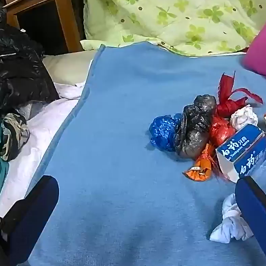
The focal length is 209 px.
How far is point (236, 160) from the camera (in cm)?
28.9
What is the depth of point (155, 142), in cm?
39.5
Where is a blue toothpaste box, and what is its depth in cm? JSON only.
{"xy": [243, 153], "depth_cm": 29.6}
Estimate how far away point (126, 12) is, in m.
0.917
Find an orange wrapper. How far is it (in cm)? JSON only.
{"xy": [202, 167], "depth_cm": 32.6}
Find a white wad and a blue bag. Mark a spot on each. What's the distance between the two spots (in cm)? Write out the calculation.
White wad: pixel (231, 221), depth ≈ 23.0 cm
Blue bag: pixel (163, 131), depth ≈ 38.8 cm
Gap across the image ≈ 13.4 cm
Depth gap = 38.8 − 23.0 = 15.8 cm
Distance = √(gap across the image² + depth gap²) = √(13.4² + 15.8²) = 20.7 cm
